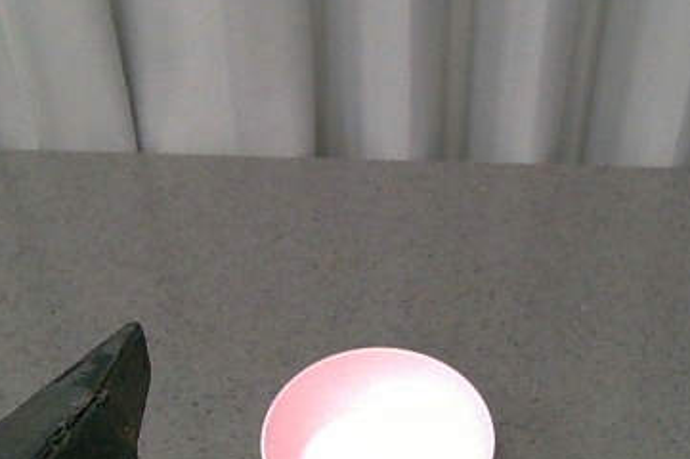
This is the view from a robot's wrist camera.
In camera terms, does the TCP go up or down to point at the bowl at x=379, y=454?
Should be down.
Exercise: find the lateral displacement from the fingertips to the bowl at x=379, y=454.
Probably 0.011 metres left.
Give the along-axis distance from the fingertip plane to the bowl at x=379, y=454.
I'd say 0.222 metres.
